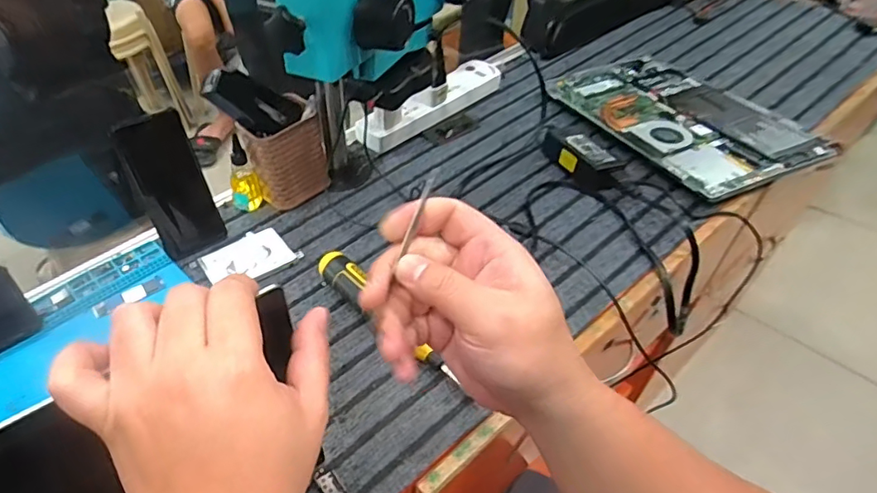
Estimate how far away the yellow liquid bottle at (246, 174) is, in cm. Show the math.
Endpoints: (234, 134), (253, 212)
Physical size ~ 10.1 cm
Apparent size = sqrt((253 - 234)**2 + (212 - 134)**2) = 80 px
Focal length ~ 530 px
Depth = focal length * physical size / apparent size = 530 * 10.1 / 80 = 66.9 cm
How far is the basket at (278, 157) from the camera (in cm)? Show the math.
Endpoints: (312, 103), (280, 211)
Physical size ~ 13.9 cm
Apparent size = sqrt((312 - 280)**2 + (211 - 103)**2) = 113 px
Depth = focal length * physical size / apparent size = 530 * 13.9 / 113 = 65.2 cm
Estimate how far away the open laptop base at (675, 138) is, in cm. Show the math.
Endpoints: (549, 86), (837, 151)
Physical size ~ 40.8 cm
Apparent size = sqrt((837 - 549)**2 + (151 - 86)**2) = 295 px
Depth = focal length * physical size / apparent size = 530 * 40.8 / 295 = 73.3 cm
